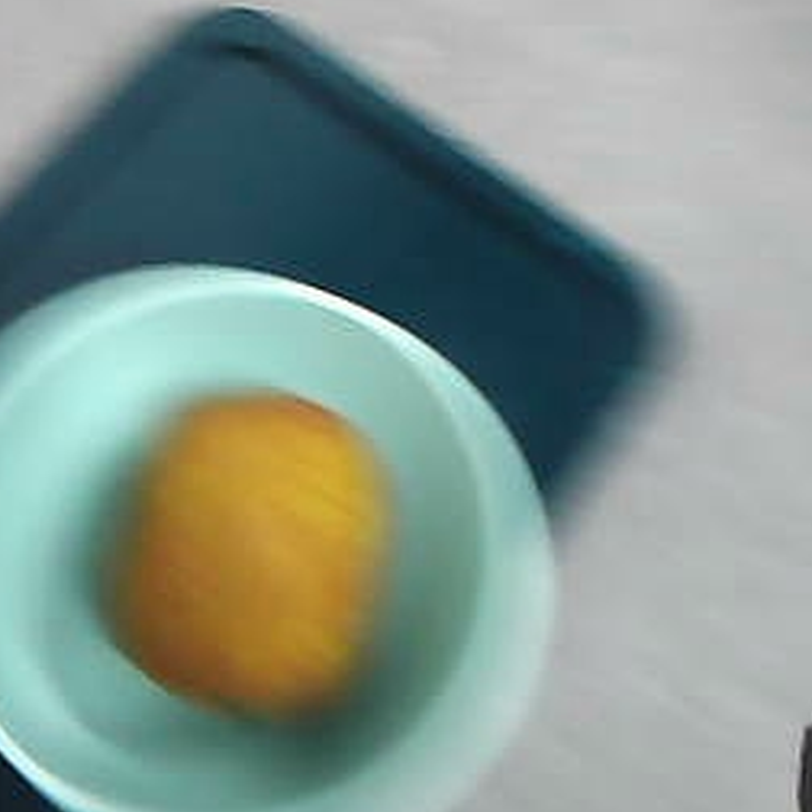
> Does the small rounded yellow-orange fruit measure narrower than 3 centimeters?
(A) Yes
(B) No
(B)
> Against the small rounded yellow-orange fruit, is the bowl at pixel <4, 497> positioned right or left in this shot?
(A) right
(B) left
(B)
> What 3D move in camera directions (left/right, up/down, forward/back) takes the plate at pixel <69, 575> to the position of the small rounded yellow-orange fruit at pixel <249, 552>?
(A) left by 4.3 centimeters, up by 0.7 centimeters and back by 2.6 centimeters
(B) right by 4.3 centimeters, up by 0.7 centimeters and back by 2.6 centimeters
(B)
